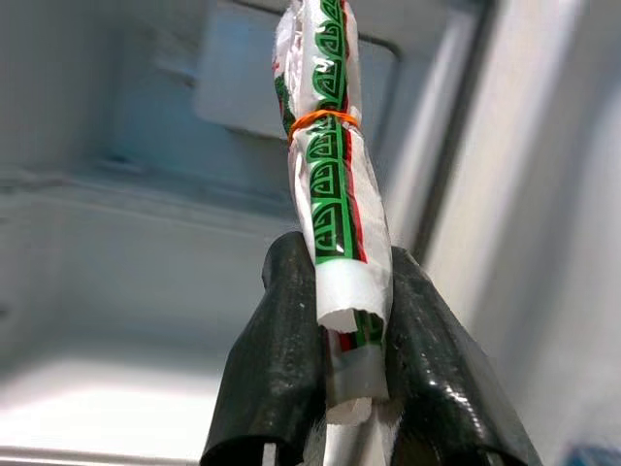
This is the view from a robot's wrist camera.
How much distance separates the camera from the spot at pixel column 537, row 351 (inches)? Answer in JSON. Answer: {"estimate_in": 8.5}
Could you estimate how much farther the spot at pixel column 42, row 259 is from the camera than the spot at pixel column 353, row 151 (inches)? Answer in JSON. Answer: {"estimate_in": 13.9}
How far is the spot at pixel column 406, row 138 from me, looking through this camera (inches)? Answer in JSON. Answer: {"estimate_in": 12.7}
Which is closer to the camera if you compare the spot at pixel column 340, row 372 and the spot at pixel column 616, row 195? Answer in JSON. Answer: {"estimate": "spot at pixel column 340, row 372"}
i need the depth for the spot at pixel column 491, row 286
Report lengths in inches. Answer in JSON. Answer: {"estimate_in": 8.6}
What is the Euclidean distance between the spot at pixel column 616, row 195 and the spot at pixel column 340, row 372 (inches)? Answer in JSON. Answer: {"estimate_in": 7.8}
